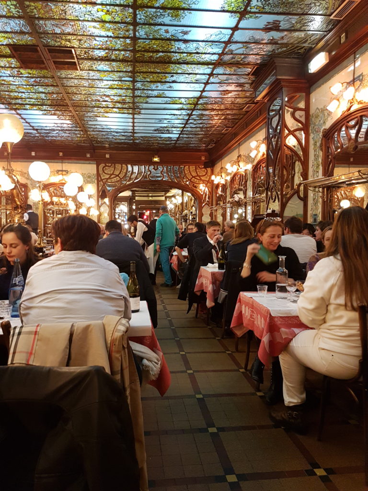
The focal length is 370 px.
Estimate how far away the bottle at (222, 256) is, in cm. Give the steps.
Opposite edges: (223, 243), (220, 269)
Real span ~ 30.5 cm
Span in pixels = sqrt((223 - 220)**2 + (269 - 243)**2) = 26 px
Distance = focal length * real span / span in pixels = 370 * 30.5 / 26 = 434.0 cm
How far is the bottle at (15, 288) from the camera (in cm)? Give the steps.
Opposite edges: (19, 261), (10, 316)
Real span ~ 31.7 cm
Span in pixels = sqrt((19 - 10)**2 + (316 - 261)**2) = 56 px
Distance = focal length * real span / span in pixels = 370 * 31.7 / 56 = 209.4 cm
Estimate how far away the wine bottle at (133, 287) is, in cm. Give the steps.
Opposite edges: (130, 263), (137, 312)
Real span ~ 28.3 cm
Span in pixels = sqrt((137 - 130)**2 + (312 - 263)**2) = 49 px
Distance = focal length * real span / span in pixels = 370 * 28.3 / 49 = 213.7 cm
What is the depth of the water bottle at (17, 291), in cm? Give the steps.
Opposite edges: (19, 260), (10, 315)
Real span ~ 31.2 cm
Span in pixels = sqrt((19 - 10)**2 + (315 - 260)**2) = 56 px
Distance = focal length * real span / span in pixels = 370 * 31.2 / 56 = 206.1 cm
